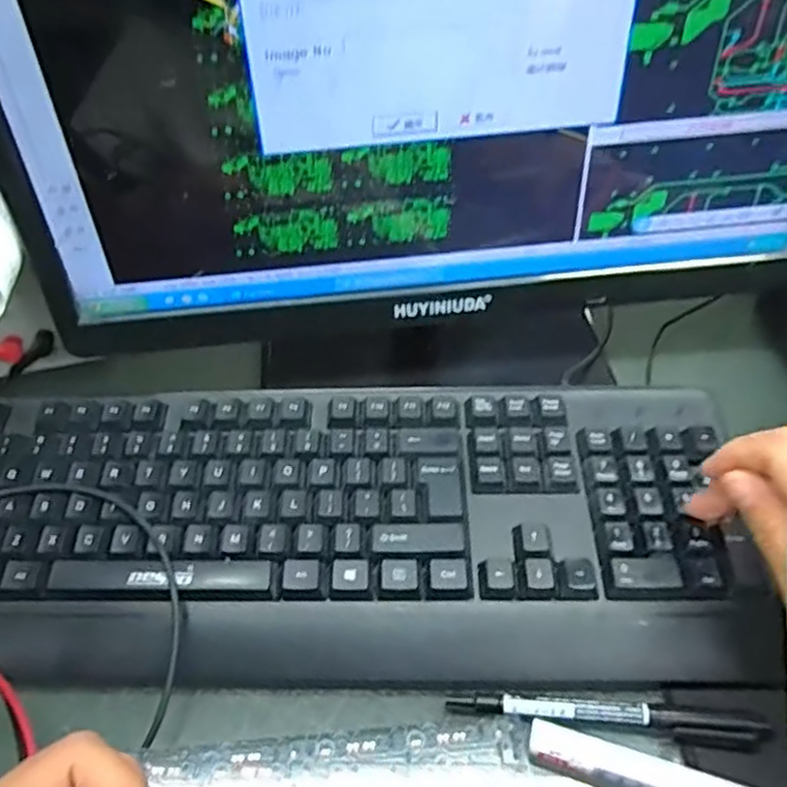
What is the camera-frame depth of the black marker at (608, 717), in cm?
31.3
